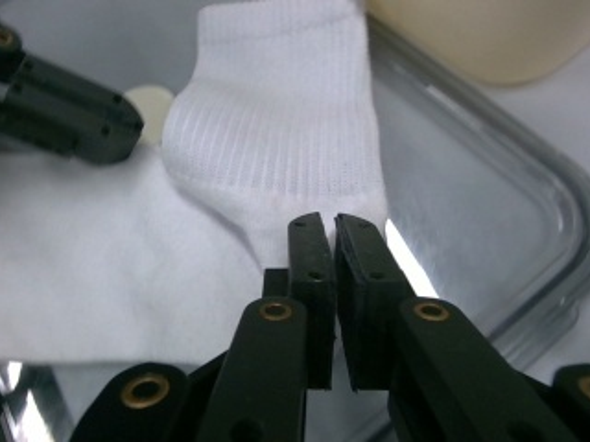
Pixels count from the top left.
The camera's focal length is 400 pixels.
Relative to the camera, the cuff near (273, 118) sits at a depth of 5 inches.
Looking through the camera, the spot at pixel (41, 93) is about 5 inches away.
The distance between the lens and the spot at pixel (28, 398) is 5 inches.
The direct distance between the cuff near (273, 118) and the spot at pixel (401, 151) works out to 2 inches.
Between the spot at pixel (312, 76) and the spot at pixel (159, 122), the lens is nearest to the spot at pixel (312, 76).
